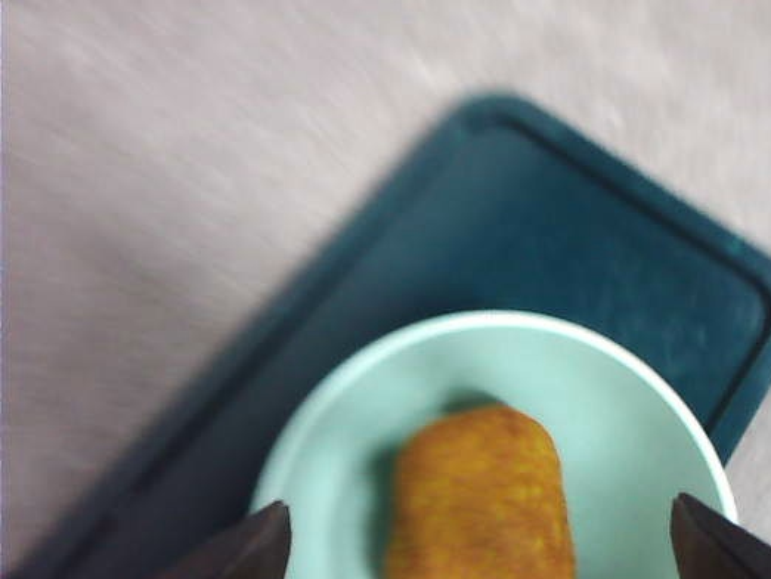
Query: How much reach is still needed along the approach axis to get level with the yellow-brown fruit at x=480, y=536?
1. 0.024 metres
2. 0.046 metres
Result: 2
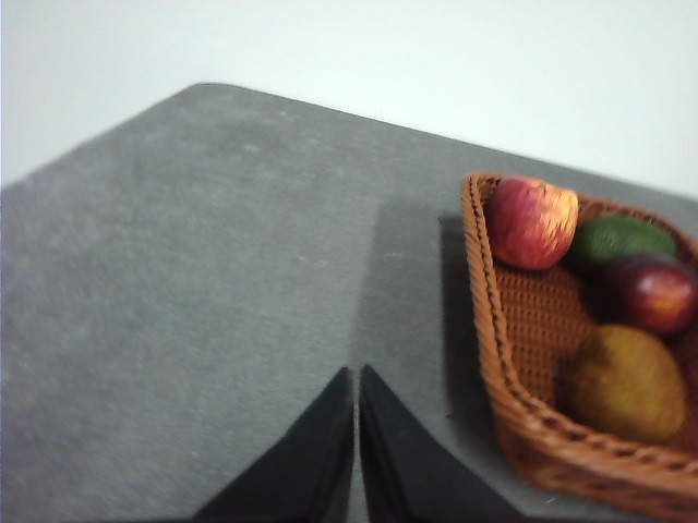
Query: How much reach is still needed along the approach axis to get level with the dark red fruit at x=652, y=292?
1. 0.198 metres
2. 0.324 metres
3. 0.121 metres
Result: 1
